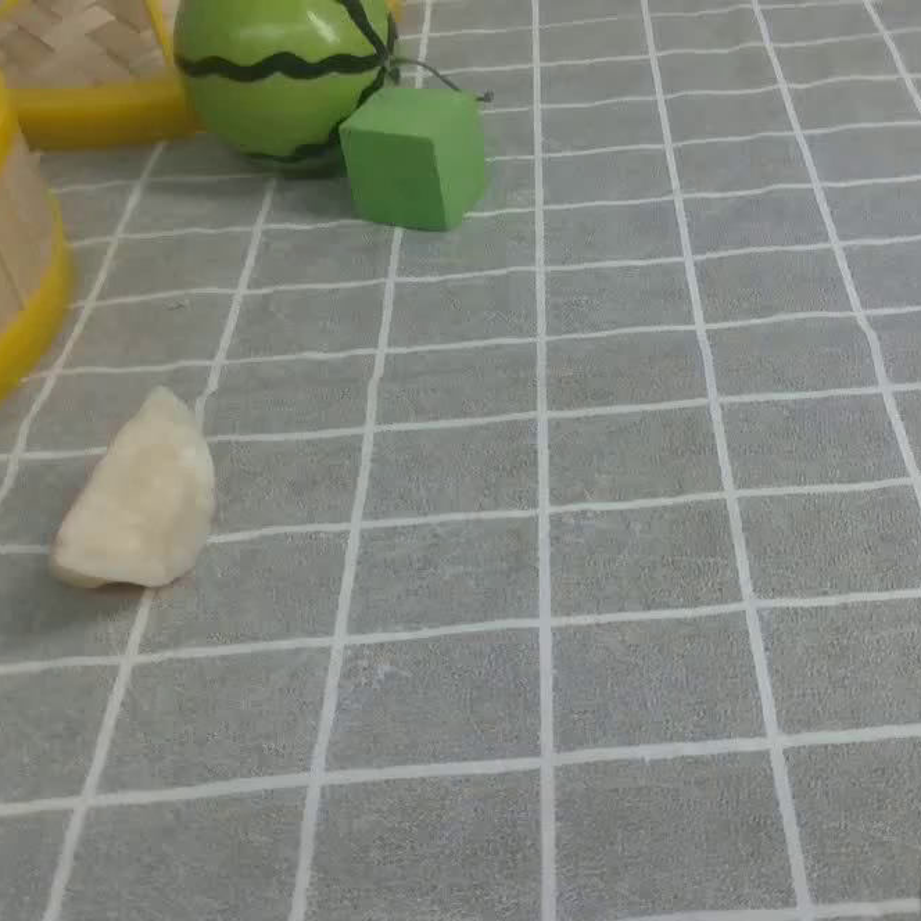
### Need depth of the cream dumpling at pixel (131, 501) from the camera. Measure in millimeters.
307

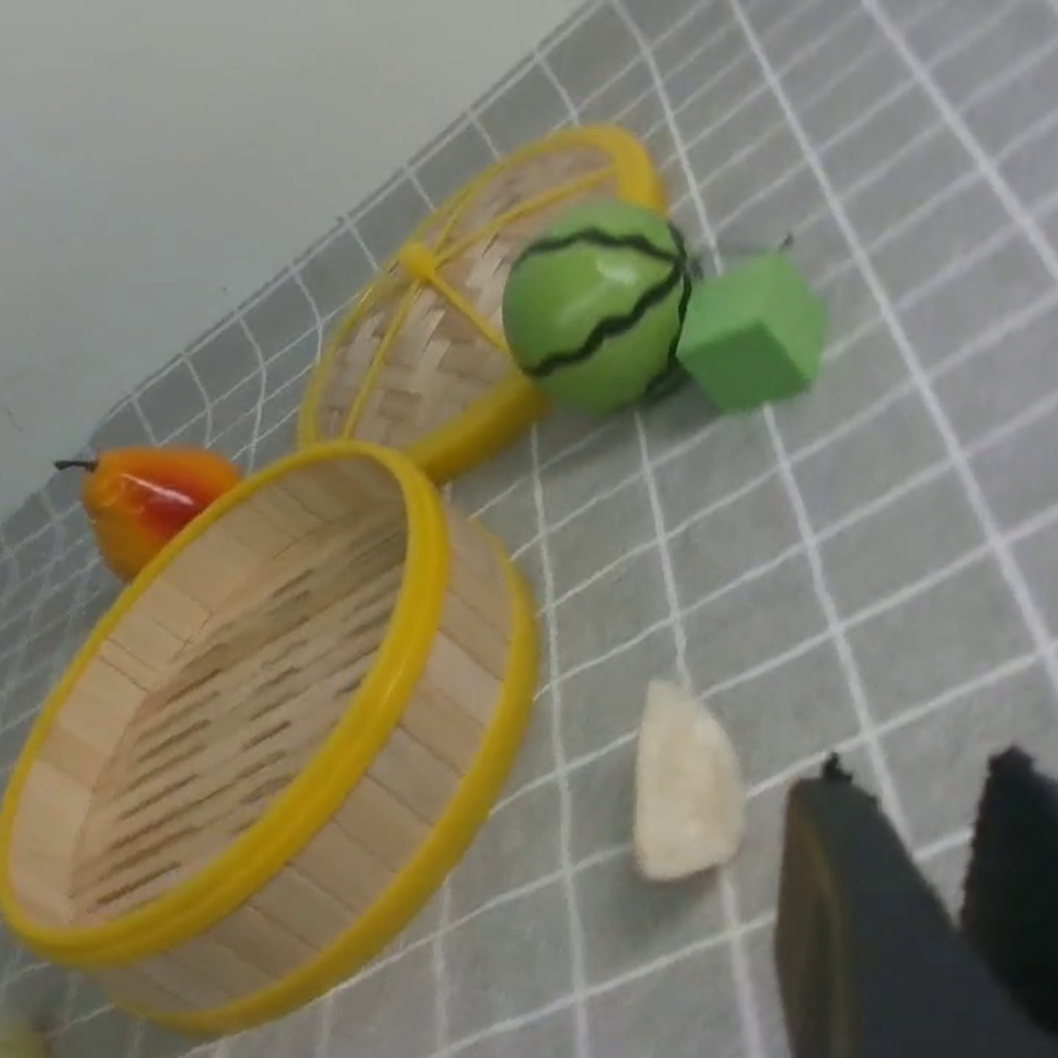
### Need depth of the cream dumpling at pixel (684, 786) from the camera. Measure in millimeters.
371

